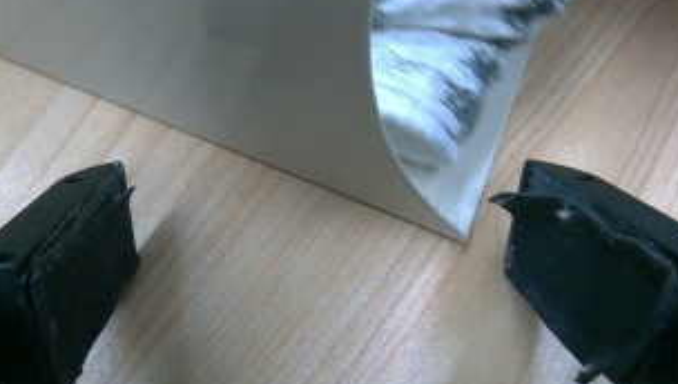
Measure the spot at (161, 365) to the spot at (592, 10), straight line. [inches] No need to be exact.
5 in
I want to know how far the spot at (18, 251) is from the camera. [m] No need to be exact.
0.06 m
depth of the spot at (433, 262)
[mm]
103 mm
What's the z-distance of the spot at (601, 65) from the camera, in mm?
130 mm
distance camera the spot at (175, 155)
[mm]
107 mm
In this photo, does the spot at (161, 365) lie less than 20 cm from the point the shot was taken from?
yes
